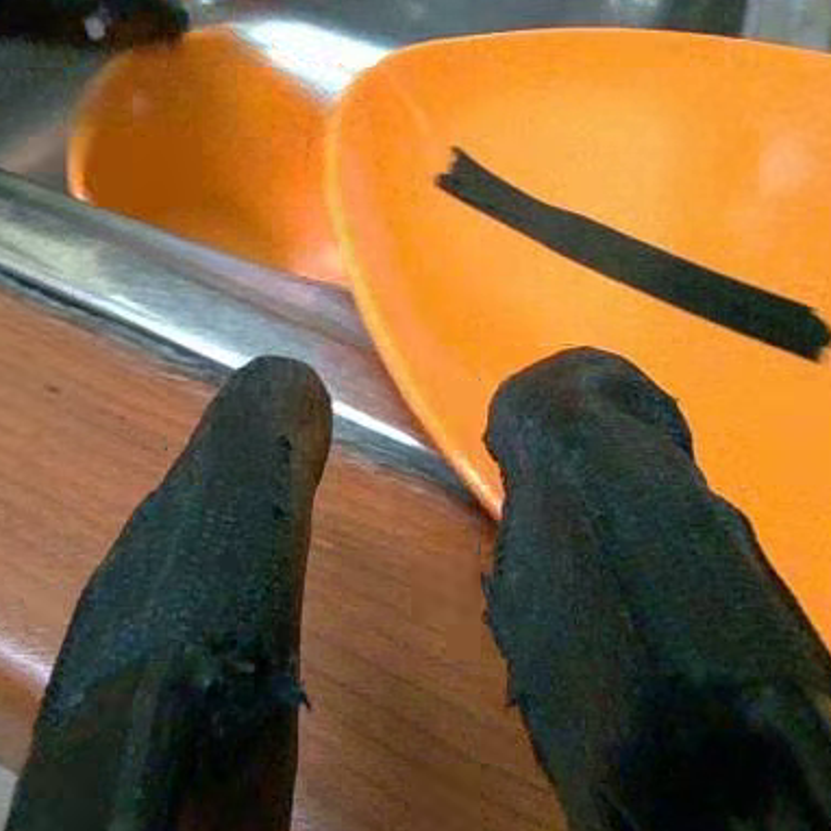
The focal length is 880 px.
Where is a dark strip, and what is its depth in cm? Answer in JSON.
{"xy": [745, 309], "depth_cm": 19.6}
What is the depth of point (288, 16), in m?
0.55
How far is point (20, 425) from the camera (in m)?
0.16
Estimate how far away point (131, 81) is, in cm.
31.3
